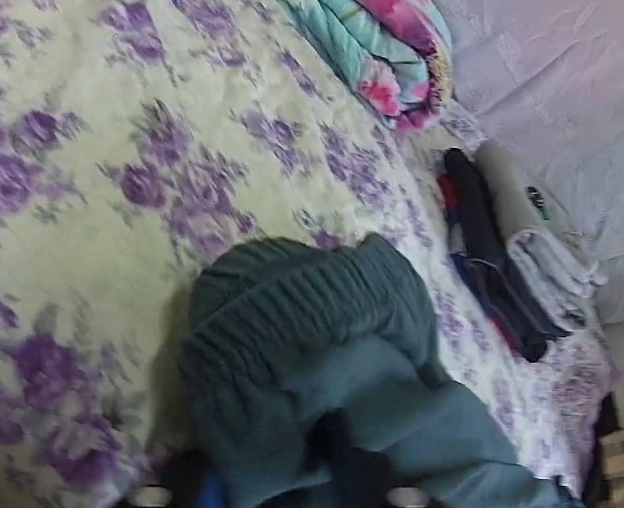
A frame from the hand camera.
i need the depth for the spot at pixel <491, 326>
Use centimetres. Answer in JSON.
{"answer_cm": 46.9}
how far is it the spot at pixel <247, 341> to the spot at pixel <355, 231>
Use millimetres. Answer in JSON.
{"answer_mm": 142}
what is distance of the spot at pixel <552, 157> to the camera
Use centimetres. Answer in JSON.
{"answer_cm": 73.5}
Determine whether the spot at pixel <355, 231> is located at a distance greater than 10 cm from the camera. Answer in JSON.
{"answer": true}
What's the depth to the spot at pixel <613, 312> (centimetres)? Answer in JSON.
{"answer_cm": 88.6}
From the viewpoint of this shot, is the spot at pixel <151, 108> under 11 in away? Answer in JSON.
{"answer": true}
